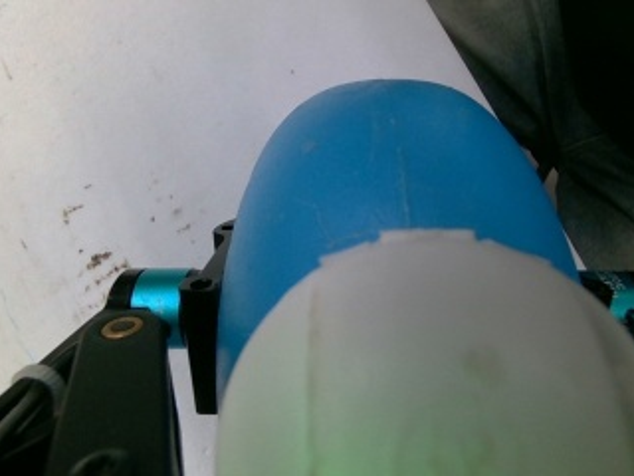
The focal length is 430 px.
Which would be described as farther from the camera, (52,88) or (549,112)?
(549,112)

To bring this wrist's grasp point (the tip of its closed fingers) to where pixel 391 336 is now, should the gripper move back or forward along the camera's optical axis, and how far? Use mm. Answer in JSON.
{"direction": "back", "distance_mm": 51}

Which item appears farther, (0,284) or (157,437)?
(0,284)

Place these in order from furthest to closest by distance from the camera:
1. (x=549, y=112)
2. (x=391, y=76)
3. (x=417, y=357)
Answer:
(x=549, y=112)
(x=391, y=76)
(x=417, y=357)

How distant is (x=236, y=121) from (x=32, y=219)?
0.446 ft

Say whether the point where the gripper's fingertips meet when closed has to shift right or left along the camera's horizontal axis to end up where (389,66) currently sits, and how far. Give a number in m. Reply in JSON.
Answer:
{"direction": "right", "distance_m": 0.028}

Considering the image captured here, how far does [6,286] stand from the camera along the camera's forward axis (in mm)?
264

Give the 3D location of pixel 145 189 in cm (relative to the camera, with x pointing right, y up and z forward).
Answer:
(-10.1, 2.9, 25.9)

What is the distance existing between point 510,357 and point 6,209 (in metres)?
0.300

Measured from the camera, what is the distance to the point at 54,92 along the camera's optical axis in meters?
0.268

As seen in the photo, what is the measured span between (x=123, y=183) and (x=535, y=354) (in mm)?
253

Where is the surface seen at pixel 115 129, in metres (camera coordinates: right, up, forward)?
(-0.120, 0.065, 0.263)

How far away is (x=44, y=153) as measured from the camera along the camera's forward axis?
10.49 inches

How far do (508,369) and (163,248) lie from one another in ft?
0.753

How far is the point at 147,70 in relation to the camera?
263 mm

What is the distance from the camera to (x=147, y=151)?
0.260 meters

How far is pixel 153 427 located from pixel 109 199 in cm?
22.5

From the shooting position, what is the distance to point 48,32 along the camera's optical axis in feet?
0.889

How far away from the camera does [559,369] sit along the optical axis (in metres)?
0.059

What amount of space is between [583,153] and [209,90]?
31.7 centimetres

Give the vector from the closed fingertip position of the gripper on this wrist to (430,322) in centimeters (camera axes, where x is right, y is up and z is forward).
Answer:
(0.2, -0.5, -5.0)

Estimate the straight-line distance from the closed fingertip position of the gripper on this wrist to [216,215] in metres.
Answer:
0.161

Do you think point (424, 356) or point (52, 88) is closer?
point (424, 356)

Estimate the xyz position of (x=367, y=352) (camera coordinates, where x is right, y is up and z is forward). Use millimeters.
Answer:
(7, -16, 61)

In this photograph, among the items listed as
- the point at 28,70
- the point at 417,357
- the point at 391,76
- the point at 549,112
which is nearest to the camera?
the point at 417,357

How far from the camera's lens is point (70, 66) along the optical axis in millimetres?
268

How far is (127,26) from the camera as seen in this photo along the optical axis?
0.266 m
